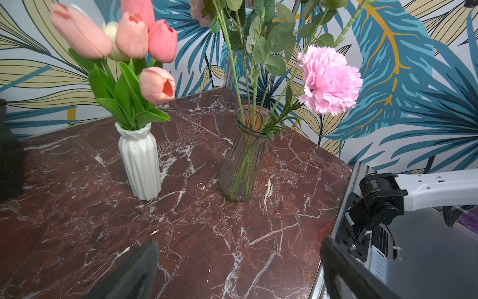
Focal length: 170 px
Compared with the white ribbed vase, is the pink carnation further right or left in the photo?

right

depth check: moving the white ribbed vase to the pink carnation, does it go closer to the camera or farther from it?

closer

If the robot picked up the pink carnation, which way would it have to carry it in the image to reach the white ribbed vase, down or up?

down

